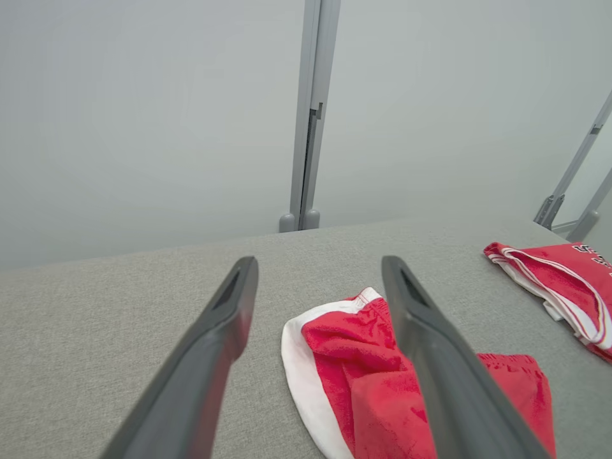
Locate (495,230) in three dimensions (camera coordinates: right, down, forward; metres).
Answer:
(0.350, 0.001, 0.558)

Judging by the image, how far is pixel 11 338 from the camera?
0.291 m

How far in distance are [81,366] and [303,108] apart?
0.563 meters

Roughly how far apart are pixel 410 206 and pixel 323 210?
0.281 metres

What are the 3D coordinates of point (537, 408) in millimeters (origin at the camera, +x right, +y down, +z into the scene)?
(183, 142, 225)

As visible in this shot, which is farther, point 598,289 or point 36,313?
point 598,289

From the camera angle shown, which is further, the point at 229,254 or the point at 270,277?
the point at 229,254

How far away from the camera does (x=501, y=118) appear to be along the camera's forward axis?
84.1 centimetres

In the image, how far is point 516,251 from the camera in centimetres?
41.4

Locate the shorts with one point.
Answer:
(363, 370)

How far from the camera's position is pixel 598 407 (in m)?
0.269

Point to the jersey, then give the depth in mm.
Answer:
(580, 292), 369 mm

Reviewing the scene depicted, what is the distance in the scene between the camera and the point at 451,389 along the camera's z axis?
0.193 feet

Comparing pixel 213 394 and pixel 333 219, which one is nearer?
pixel 213 394

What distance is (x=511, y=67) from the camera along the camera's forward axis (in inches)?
29.97

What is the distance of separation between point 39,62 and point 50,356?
0.443 meters

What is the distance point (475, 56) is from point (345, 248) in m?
0.610

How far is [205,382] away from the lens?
0.214 feet

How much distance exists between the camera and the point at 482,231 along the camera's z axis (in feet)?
1.791
